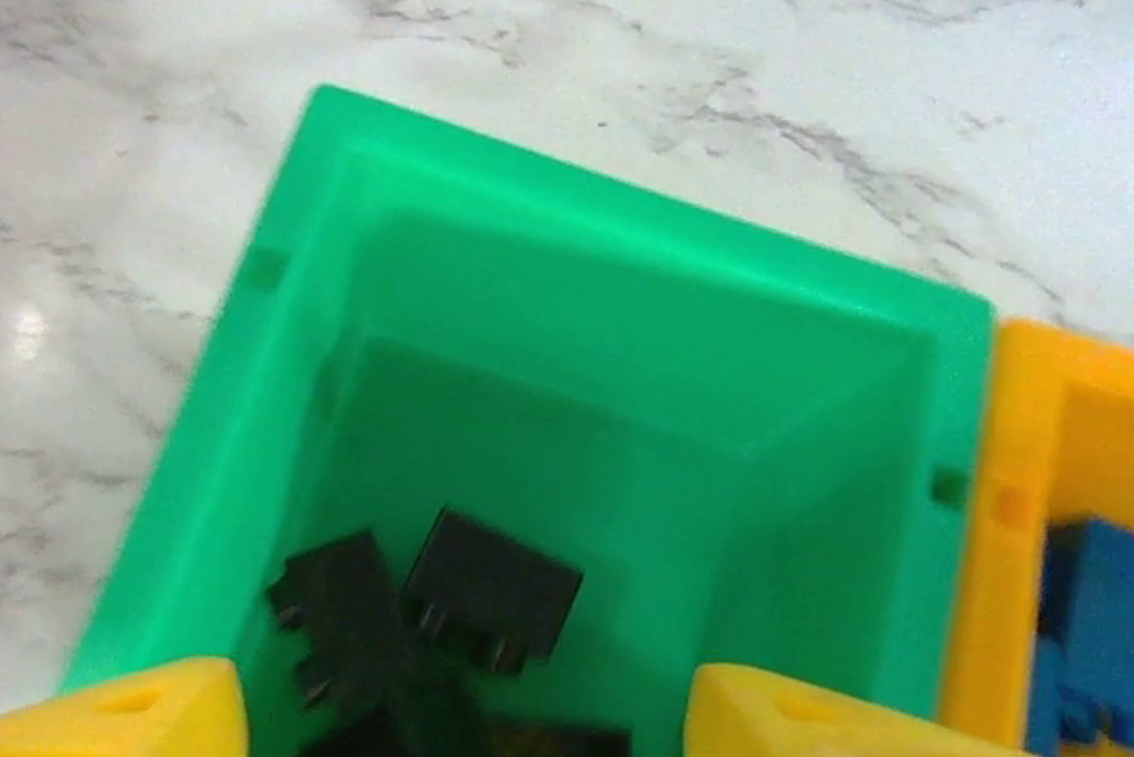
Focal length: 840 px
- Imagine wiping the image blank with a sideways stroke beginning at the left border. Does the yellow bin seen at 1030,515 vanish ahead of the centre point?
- No.
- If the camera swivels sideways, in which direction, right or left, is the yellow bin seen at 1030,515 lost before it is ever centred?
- Left.
